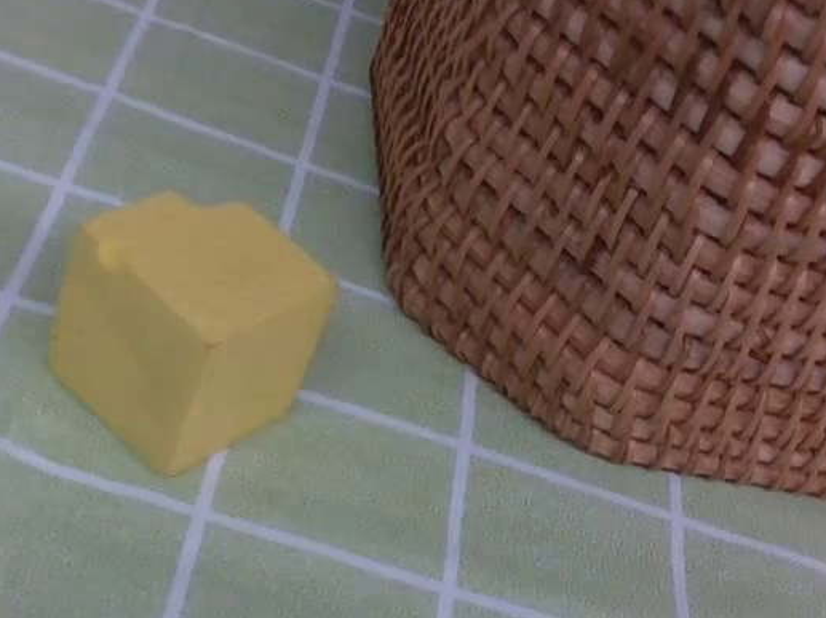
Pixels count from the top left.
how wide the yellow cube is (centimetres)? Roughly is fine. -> 5 cm
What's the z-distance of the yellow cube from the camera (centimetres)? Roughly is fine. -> 25 cm
